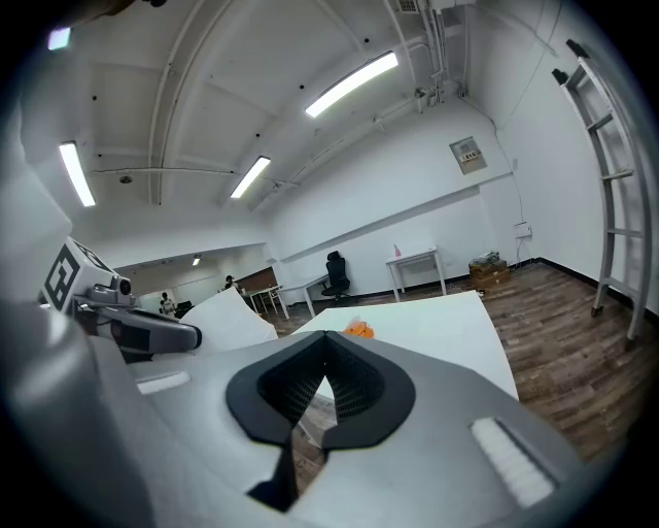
The camera is separated from the surface at (428, 210) by 2.1 metres.
The photo places the surface at (314, 171) at a depth of 3.0 metres.
From the look of it, the surface at (397, 198) is 2.3 metres from the camera.
Seen from the camera, the surface at (280, 162) lies at a depth of 2.6 metres.
From where the picture was taken, the surface at (393, 134) is about 2.0 metres away.
The camera's distance to the surface at (375, 202) comes out to 2.5 metres.
The camera depth at the surface at (353, 210) is 2.7 metres.
Taking depth into account, the surface at (280, 162) and the surface at (314, 171) are 0.7 metres apart.
